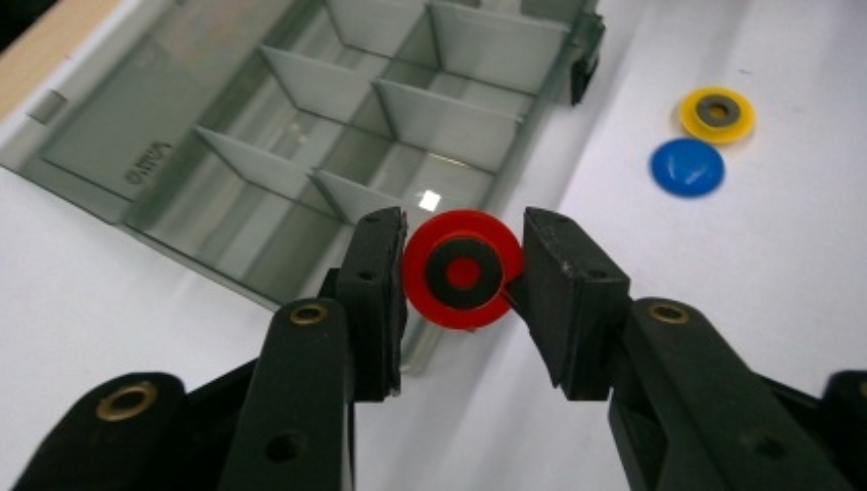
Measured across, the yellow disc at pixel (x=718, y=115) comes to 2.9 cm.
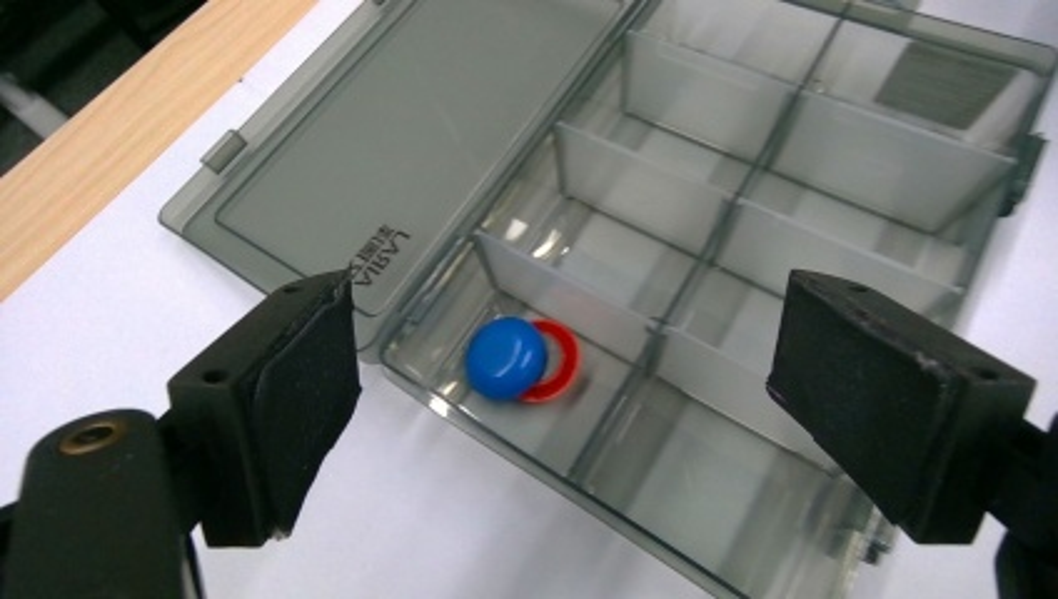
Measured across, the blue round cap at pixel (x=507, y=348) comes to 2.5 cm.
